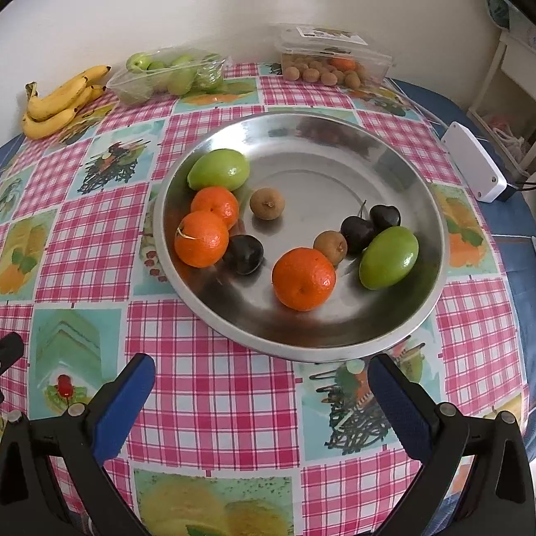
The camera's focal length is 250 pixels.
Q: If a list named the small brown fruit seen at (266, 201) as the compact one and the silver bowl seen at (326, 164) as the bulky one, would the list contain an error?
A: No
Q: With a single light equally far from each, which of the silver bowl seen at (326, 164) or the small brown fruit seen at (266, 201) would shade a tinier patch of the surface behind it?
A: The small brown fruit
